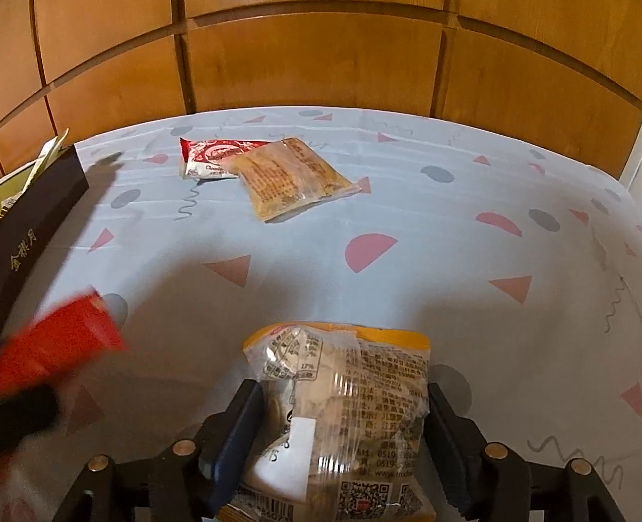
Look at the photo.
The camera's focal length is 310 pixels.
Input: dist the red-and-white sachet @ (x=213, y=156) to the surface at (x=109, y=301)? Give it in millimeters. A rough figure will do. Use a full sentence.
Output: Going straight from the red-and-white sachet @ (x=213, y=156) to the surface at (x=109, y=301) covers 147 mm.
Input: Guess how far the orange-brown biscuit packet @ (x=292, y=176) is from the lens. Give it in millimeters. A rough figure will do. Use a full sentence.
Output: Measured from the camera, the orange-brown biscuit packet @ (x=292, y=176) is 216 mm away.
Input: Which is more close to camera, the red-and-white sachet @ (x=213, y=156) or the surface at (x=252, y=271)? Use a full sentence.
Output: Looking at the red-and-white sachet @ (x=213, y=156) and the surface at (x=252, y=271), what sits nearer the lens is the surface at (x=252, y=271).
